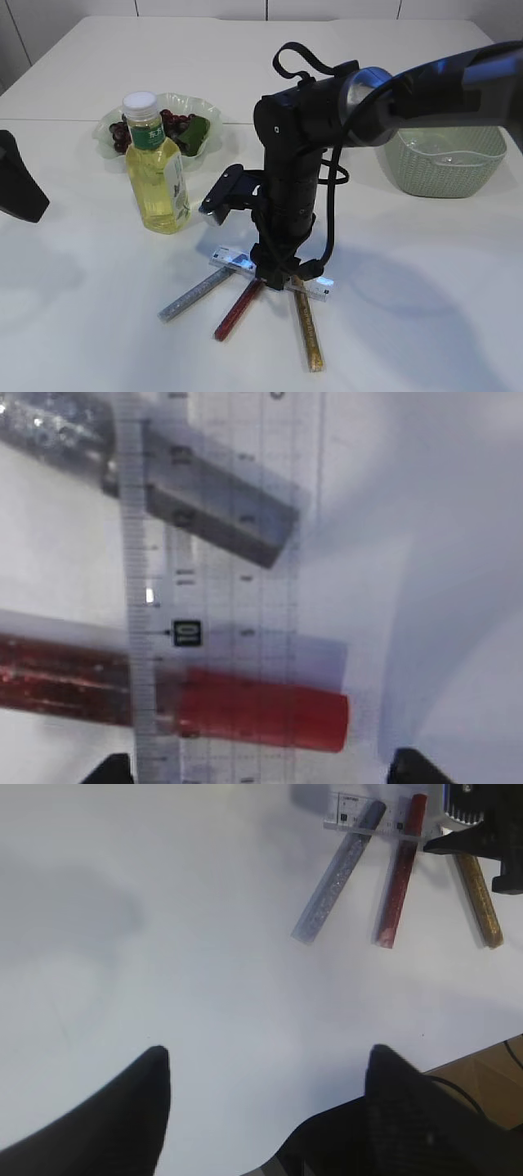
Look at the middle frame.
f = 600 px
Say the move that gets the fingers lined up with the red cap at <261, 715>.
right: 0.001 meters, up: 0.011 meters
What's the depth of the red cap at <261, 715> in this frame?
0.118 meters
